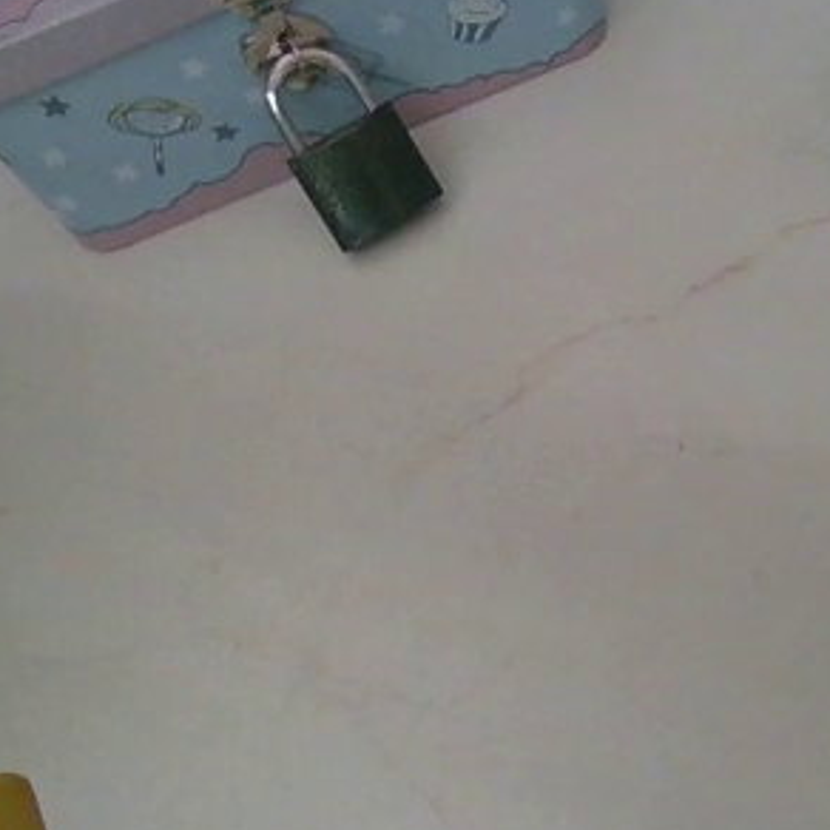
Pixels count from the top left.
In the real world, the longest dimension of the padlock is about 5.3 cm.
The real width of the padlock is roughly 3.0 cm.
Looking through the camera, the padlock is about 29.5 cm away.
